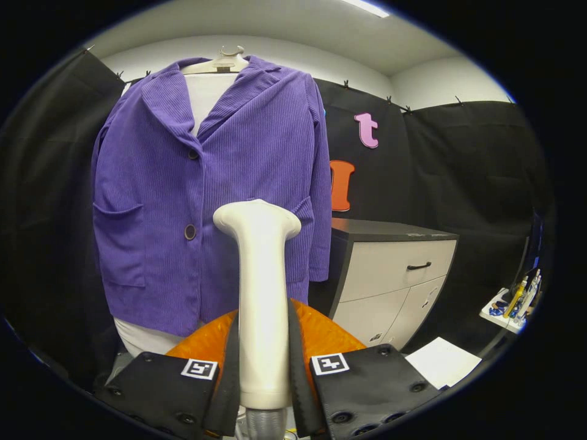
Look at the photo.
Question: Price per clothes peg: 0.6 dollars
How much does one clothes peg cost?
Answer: 0.6 dollars

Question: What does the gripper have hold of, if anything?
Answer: It is holding a cream-white tool with a wide head that looks like a garment steamer.

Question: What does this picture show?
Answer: It shows a gripper holding a cream-white tool up in front of a hanging purple jacket, with a low cabinet off to the right.

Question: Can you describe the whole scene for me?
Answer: A purple corduroy jacket hangs in a room lined with dark curtains, and a cream-white tool with a wide head is in front of it. A low cabinet with pale fronts stands to the right, with a pink letter and an orange letter on the dark backdrop above it. A sheet of white paper lies near the cabinet, and some small items sit on a white surface at the far right.

Question: Please determine whether the cream-white garment steamer @ (x=261, y=294) is closer to the camera than the cabinet @ (x=395, y=275). Return JSON.
Answer: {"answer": true}

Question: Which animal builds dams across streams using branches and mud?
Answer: Beavers build dams across streams with branches and mud.

